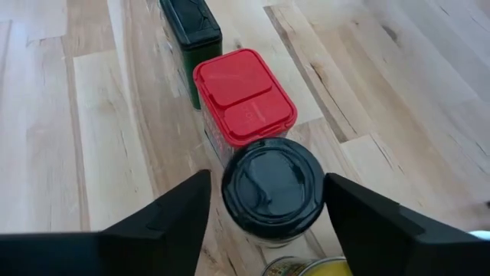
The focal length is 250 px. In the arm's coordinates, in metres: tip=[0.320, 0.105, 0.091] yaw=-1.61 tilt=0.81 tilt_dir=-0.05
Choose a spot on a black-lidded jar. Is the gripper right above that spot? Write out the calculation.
Black-lidded jar: at (272, 176)
Where the gripper would land: (269, 181)
Error right in the picture ~ 0.000 m
Error up in the picture ~ 0.001 m
Picture right, in the arm's axes = (cos(yaw), sin(yaw)) = (cos(-1.61), sin(-1.61)) = (-0.039, -0.999)
Picture up, in the arm's axes = (-sin(yaw), cos(yaw)) = (0.999, -0.039)
Move = error right * picture right + error up * picture up = 0.000 * (-0.039, -0.999) + 0.001 * (0.999, -0.039) = (0.001, 0.000) m
Target = tip + move = (0.320, 0.105) + (0.001, 0.000) = (0.321, 0.105) m
Distance to move = sqrt(0.001**2 + 0.000**2) = 0.001 m
Lined up (within 0.02 m)? 0.001 < 0.02, so yes
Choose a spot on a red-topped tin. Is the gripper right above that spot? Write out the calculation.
Red-topped tin: at (249, 112)
Where the gripper would land: (269, 181)
Error right in the picture ~ -0.009 m
Error up in the picture ~ 0.048 m
Picture right, in the arm's axes = (cos(yaw), sin(yaw)) = (cos(-1.61), sin(-1.61)) = (-0.039, -0.999)
Picture up, in the arm's axes = (-sin(yaw), cos(yaw)) = (0.999, -0.039)
Move = error right * picture right + error up * picture up = -0.009 * (-0.039, -0.999) + 0.048 * (0.999, -0.039) = (0.048, 0.007) m
Target = tip + move = (0.320, 0.105) + (0.048, 0.007) = (0.368, 0.112) m
Distance to move = sqrt(0.048**2 + 0.007**2) = 0.049 m
Lined up (within 0.02 m)? 0.049 >= 0.02, so no
